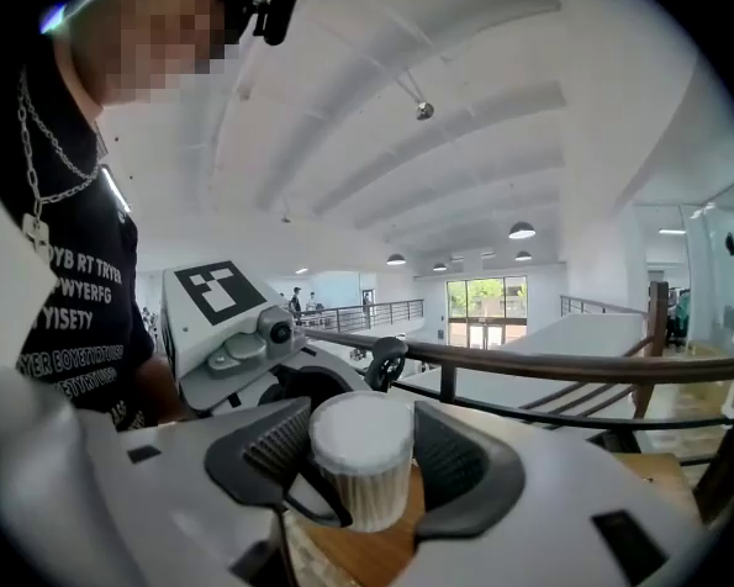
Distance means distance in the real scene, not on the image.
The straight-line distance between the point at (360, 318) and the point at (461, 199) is 171.5 in.
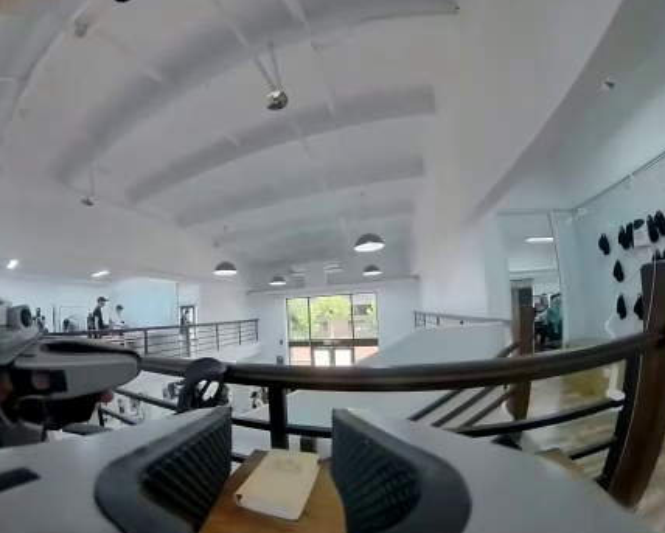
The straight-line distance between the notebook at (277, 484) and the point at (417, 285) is 261.2 in.
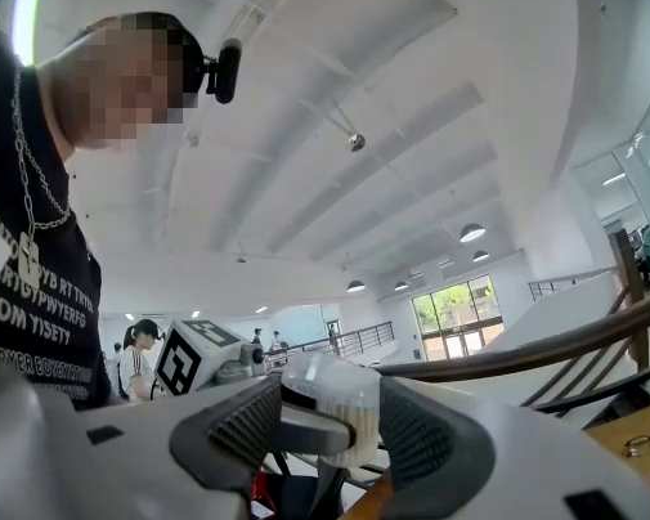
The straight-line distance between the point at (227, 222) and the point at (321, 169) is 84.3 in.
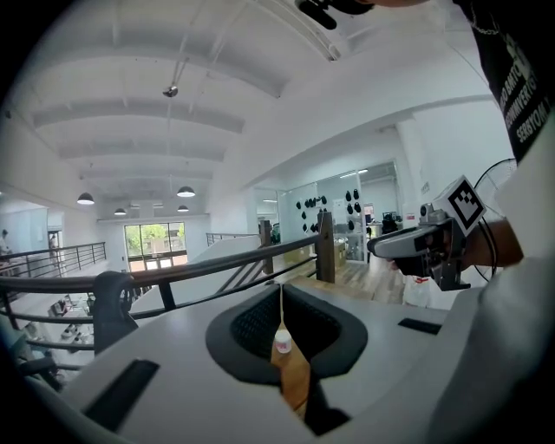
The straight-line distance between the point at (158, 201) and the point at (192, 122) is 154.7 in.
